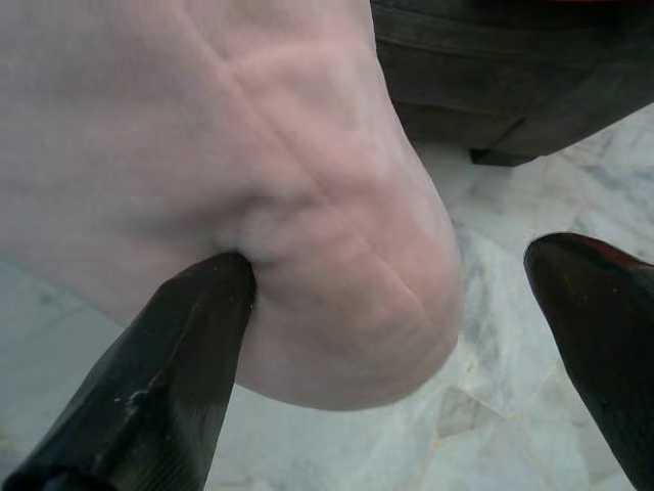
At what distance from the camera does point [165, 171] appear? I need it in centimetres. Approximately 8.3cm.
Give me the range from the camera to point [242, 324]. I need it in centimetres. Estimated at 8.8cm.
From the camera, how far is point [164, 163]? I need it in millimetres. I'd estimate 82mm.
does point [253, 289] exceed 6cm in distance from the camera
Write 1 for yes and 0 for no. 1
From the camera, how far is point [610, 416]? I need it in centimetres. 7.5cm or so.
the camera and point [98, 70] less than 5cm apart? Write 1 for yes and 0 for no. 0
